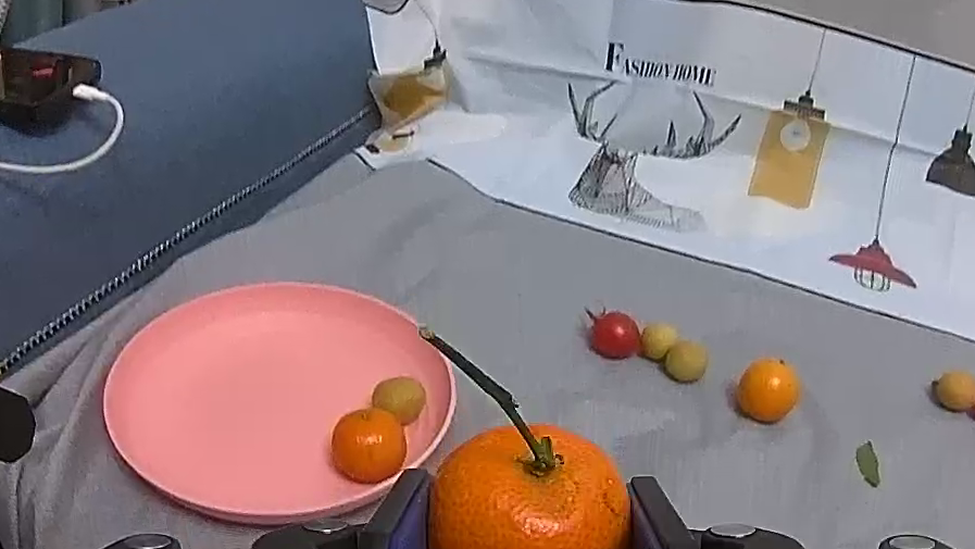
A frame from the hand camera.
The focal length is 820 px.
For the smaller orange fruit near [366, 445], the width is 3.8cm.
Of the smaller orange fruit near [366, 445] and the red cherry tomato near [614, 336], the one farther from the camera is the red cherry tomato.
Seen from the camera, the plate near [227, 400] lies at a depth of 44.2cm.
